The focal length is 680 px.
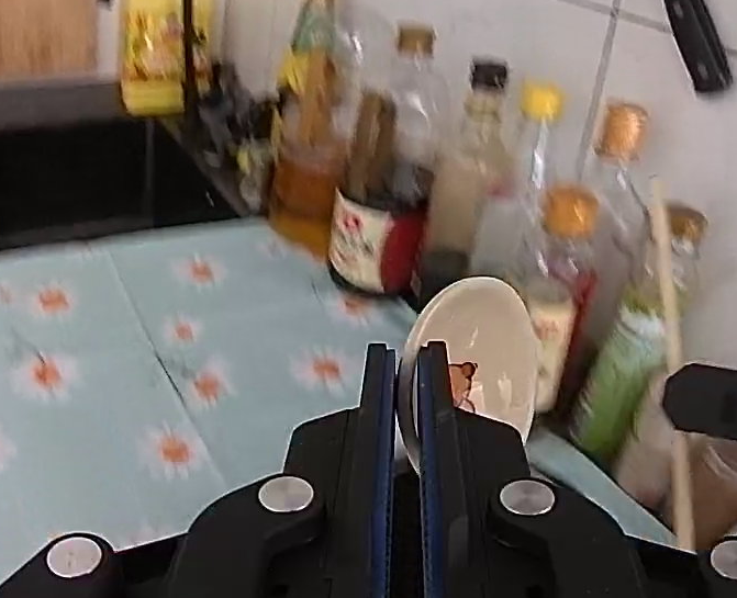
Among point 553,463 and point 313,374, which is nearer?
point 553,463

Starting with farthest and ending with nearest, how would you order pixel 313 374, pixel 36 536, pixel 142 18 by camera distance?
pixel 142 18, pixel 313 374, pixel 36 536

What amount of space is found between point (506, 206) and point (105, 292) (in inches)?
14.80

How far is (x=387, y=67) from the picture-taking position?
23.03 inches

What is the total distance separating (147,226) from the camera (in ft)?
3.670

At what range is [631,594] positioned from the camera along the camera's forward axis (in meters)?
0.065

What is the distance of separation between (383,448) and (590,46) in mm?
481

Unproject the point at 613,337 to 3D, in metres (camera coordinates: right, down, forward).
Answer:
(0.174, 0.031, 0.465)

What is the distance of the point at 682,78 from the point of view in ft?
1.396

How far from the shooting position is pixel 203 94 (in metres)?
1.010

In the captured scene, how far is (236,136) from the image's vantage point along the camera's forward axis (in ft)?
2.978

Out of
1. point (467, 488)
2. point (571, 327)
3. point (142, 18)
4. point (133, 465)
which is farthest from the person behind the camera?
point (142, 18)

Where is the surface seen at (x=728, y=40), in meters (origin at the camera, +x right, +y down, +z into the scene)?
(0.243, -0.168, 0.385)

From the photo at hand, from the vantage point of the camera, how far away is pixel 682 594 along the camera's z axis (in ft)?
0.230

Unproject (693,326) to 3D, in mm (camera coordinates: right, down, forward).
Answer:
(241, 27, 466)

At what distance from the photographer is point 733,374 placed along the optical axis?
0.167 meters

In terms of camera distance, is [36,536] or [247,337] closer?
[36,536]

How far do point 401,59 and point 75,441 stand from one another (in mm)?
417

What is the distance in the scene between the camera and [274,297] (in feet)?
2.119

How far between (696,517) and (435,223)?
0.330 meters

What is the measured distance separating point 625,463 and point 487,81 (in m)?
0.318

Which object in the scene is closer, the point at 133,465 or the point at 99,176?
the point at 133,465

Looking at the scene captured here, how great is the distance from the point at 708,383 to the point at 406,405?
10.0cm
